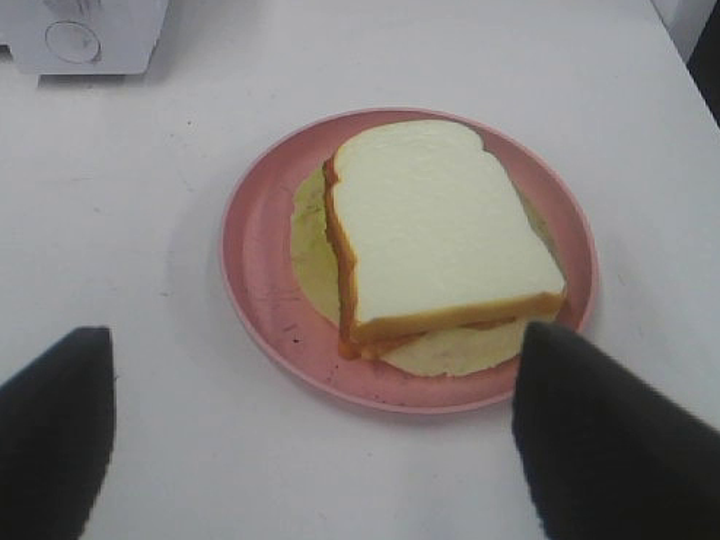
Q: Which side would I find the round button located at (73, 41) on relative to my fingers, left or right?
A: Pretty sure it's left.
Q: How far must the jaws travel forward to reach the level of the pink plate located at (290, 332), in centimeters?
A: Something like 23.5cm.
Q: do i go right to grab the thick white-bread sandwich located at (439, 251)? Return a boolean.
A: true
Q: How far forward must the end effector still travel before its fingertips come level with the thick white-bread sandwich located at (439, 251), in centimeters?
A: 23.0cm ahead.
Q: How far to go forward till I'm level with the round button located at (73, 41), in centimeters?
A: Approx. 41.1cm.
